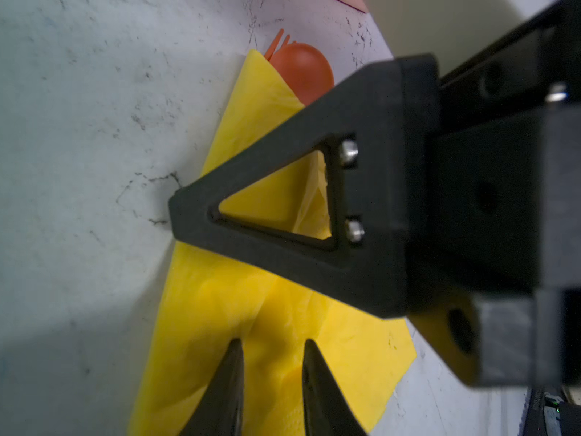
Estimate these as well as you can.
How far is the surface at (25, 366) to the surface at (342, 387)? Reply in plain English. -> roughly 5.0 inches
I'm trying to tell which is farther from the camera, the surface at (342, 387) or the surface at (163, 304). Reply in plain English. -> It would be the surface at (342, 387).
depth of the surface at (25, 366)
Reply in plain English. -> It's 2.5 inches away.
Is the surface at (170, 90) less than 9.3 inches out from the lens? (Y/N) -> Y
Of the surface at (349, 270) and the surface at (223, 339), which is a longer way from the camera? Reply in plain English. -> The surface at (223, 339) is further.
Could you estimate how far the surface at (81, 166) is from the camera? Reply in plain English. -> Maybe 3.2 inches.
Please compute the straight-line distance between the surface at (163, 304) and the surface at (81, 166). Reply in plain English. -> Around 2.1 inches, point to point.
